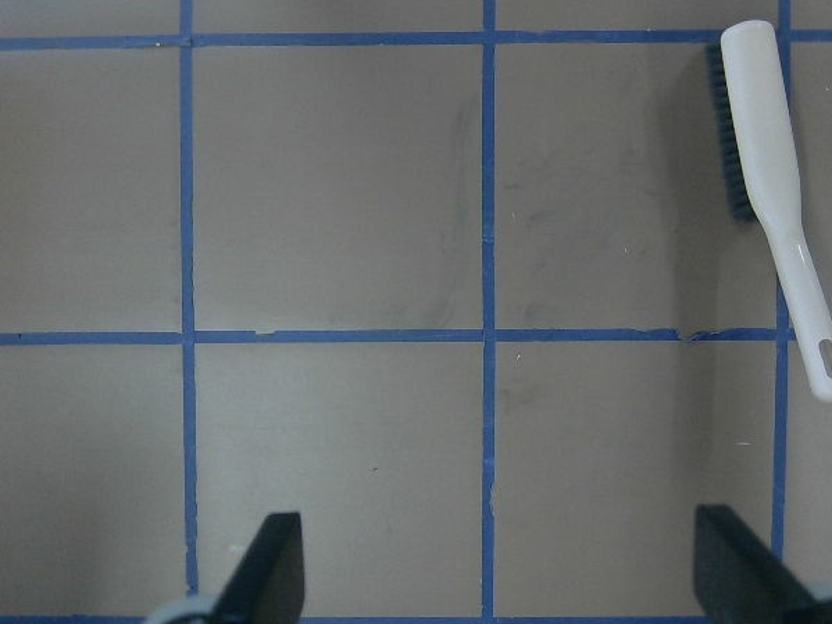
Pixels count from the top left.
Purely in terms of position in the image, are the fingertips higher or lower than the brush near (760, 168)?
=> In the image, the fingertips appear lower than the brush near (760, 168).
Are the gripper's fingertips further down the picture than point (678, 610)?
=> No.
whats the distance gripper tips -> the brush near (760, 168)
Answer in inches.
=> I estimate 15.8 in.
